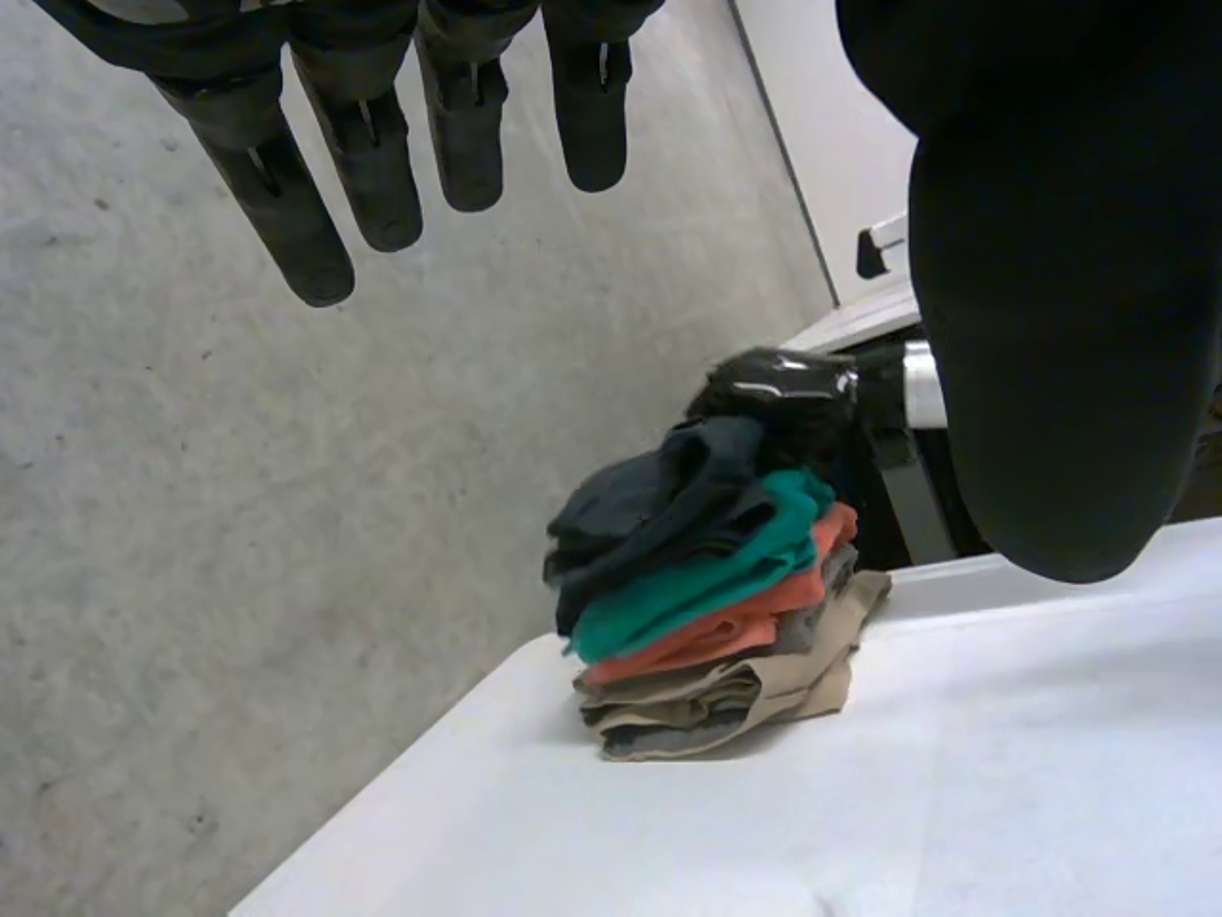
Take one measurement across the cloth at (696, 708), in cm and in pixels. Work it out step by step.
Physical size: about 22.1 cm
Edges: (604, 750), (858, 637)
Size in the image = sqrt((858 - 604)^2 + (750 - 637)^2) = 278 px
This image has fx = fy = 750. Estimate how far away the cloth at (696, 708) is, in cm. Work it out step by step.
Depth = focal length * physical size / size in the image = 750 * 22.1 / 278 = 59.6 cm
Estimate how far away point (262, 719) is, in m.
0.67
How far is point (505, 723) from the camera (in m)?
0.74
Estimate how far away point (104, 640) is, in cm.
58.5
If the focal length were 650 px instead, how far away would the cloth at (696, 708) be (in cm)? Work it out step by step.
Depth = focal length * physical size / size in the image = 650 * 22.1 / 278 = 51.7 cm
